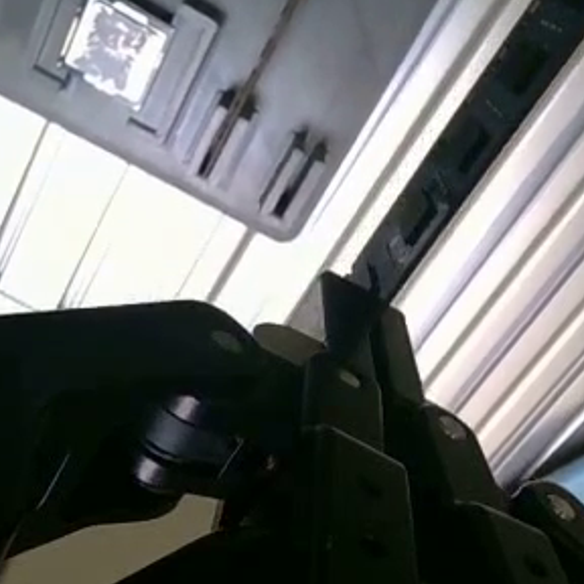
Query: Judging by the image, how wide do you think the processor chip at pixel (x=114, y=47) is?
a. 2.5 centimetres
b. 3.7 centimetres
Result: b
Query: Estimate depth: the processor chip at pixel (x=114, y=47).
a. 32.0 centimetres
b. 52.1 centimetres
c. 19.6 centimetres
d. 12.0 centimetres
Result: a
